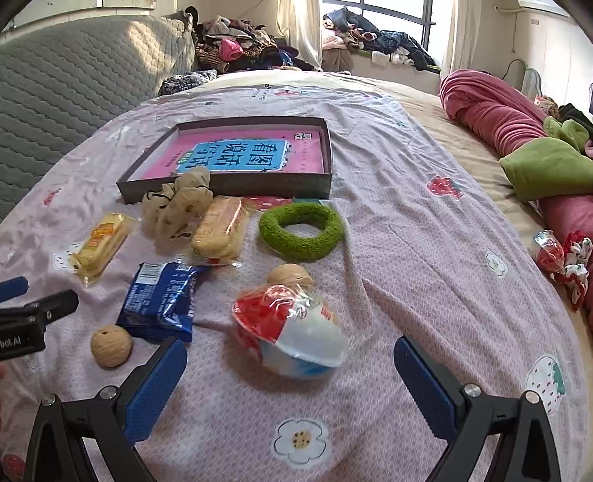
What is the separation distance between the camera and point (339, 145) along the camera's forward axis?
1.360ft

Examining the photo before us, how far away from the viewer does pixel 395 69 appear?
214.5cm

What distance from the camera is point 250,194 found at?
0.30 meters

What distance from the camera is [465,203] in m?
0.30

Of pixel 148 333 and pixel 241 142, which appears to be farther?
pixel 241 142

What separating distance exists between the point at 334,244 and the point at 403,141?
1.209 ft

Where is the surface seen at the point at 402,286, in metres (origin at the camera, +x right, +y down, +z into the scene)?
(0.090, 0.037, 0.195)

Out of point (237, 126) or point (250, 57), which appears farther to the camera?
point (250, 57)

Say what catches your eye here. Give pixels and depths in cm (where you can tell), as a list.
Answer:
- wrapped sweet (554, 254)
- yellow cake packet (99, 242): 20.3 cm
- green ring (301, 232)
- blue biscuit pack (160, 300): 15.6 cm
- window (396, 24)
- dark shallow box (229, 186): 29.6 cm

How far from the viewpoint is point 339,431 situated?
11.7 centimetres

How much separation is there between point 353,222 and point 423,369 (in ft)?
0.65

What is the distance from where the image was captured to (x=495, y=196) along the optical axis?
35.7cm

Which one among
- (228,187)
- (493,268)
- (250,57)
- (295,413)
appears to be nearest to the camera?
(295,413)

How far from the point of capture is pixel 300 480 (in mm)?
93

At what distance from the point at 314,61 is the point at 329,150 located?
7.435 ft

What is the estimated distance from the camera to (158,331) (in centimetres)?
14.8

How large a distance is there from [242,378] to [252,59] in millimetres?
1999

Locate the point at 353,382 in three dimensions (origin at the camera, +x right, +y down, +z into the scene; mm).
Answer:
(38, 91, 140)
